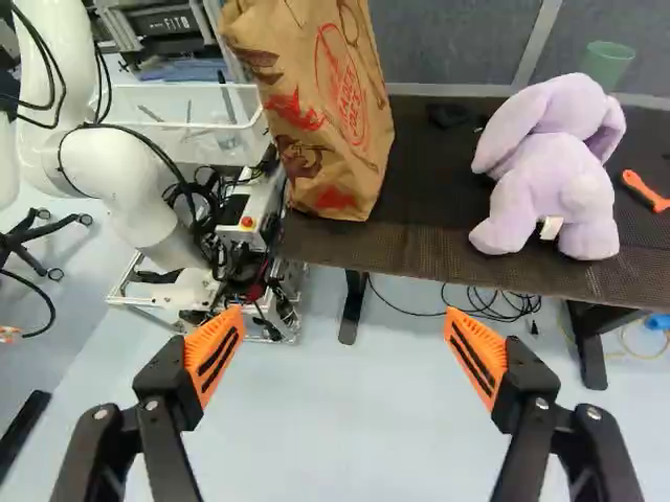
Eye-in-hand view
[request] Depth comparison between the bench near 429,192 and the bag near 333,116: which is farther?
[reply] It's the bench.
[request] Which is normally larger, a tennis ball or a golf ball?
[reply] A tennis ball
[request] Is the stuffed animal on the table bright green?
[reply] No, the stuffed animal is pale purple.
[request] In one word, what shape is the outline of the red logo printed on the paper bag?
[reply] Oval
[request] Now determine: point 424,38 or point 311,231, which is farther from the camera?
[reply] It would be point 424,38.
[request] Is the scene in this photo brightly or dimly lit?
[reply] The scene is brightly lit.
